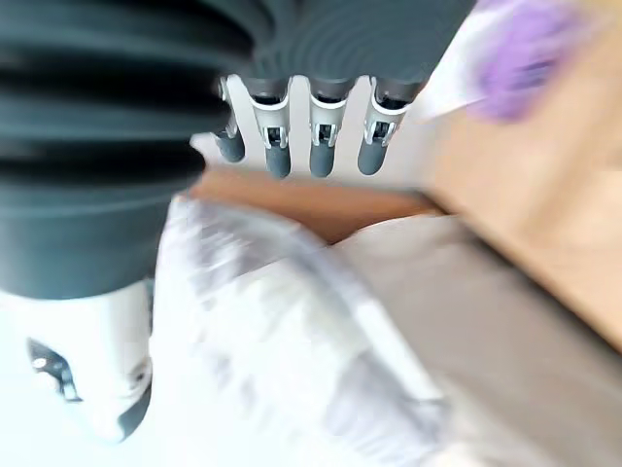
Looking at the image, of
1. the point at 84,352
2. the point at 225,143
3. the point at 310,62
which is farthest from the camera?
the point at 225,143

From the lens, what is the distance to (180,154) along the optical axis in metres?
0.065

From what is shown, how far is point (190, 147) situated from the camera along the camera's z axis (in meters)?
0.072

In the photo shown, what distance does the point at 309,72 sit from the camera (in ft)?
0.223

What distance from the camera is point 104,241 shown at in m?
0.074

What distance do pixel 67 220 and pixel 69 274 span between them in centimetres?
1.9

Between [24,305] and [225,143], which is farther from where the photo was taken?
[225,143]

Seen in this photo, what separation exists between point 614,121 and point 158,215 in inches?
13.93

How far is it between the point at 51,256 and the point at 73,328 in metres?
0.034

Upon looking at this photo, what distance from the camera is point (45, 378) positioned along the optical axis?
120 mm

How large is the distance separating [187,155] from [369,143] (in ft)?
0.318

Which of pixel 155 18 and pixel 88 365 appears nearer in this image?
pixel 155 18

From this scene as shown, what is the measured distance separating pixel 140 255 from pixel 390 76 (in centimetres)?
8.3

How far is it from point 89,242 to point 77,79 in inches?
1.69

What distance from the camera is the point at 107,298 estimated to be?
88 mm

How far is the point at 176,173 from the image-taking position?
0.207ft

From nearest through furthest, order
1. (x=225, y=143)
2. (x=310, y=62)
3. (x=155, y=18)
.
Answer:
(x=155, y=18) < (x=310, y=62) < (x=225, y=143)

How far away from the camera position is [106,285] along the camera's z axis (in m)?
0.085

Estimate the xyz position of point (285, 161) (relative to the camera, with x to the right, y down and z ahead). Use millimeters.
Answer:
(-10, -45, 160)

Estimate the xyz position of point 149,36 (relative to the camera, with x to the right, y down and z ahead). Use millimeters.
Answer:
(-24, -32, 45)

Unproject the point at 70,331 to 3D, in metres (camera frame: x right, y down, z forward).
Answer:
(-0.074, 0.027, 0.093)

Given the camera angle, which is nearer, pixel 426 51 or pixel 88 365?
pixel 426 51

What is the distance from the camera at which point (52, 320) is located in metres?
0.088
